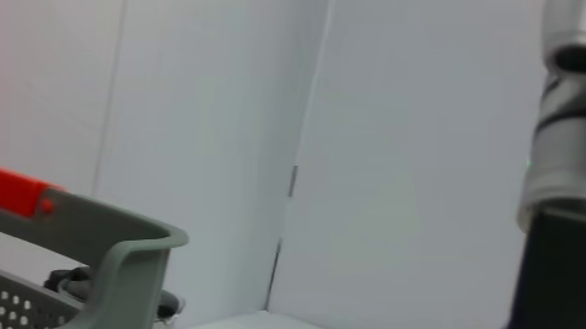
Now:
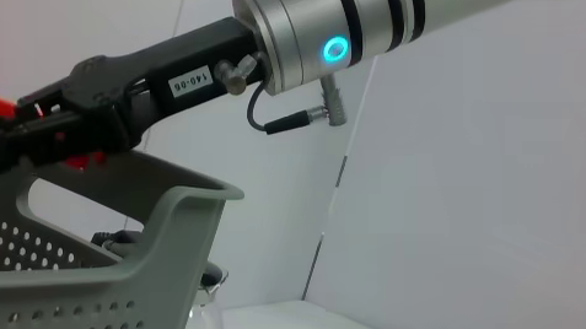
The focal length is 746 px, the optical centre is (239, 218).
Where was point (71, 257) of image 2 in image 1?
[28, 304]
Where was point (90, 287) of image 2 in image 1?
out of view
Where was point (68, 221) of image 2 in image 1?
[24, 260]
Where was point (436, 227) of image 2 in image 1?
[387, 229]
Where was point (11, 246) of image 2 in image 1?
out of view
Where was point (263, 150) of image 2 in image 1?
[213, 169]
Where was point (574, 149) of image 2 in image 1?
[510, 145]
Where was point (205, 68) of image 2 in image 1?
moved
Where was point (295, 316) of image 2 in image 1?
[258, 326]
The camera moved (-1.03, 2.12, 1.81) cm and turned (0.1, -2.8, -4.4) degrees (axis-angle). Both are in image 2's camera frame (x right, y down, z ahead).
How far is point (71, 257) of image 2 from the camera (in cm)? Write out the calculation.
Match in image 1: (28, 304)
Lens distortion: small
Without the rotation = (28, 304) rotated by (-0.1, 2.8, 4.4) degrees = (61, 289)
Shift in y = 289 − 257 = 32 px
Pixels from centre = 289 − 218 = 71 px
Depth = (focal length × move down − pixels from centre × move ahead) / shift = (746 × 2.12 − 71 × 1.81) / 32 = (1581.52 − 128.51) / 32 = 1453.01 / 32 = 45.4 cm
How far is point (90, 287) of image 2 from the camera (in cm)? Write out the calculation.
Match in image 1: out of view, so can't triangulate
Depth by eye ≈ 29.3 cm
